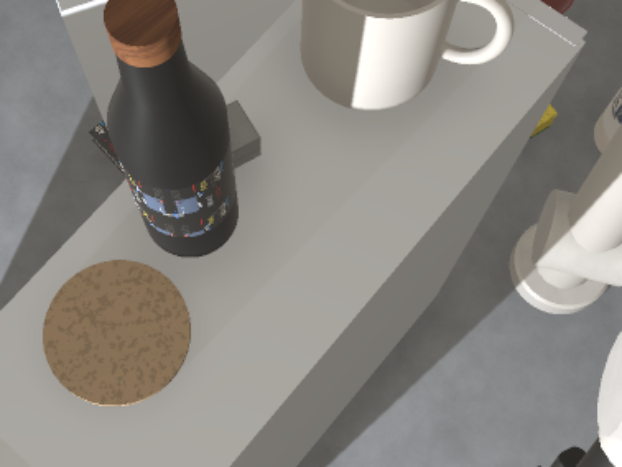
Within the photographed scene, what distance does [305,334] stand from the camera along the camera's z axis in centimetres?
57.1

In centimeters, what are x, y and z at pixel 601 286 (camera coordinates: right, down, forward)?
(36.1, 6.7, 121.8)

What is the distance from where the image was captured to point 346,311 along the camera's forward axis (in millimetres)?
577

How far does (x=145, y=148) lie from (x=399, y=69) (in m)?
0.193

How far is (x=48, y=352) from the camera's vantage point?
0.558 metres

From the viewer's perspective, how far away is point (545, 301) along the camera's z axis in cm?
121.1

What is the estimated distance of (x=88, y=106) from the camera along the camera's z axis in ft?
4.326

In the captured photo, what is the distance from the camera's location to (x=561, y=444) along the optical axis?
118.7cm

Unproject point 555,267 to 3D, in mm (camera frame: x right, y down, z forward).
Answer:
(281, 39, 1122)

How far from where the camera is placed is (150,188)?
478mm

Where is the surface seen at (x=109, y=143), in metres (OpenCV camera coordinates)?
(-0.274, -0.122, 1.271)

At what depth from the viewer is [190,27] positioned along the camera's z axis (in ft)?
2.355

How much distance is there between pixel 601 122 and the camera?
129.5cm
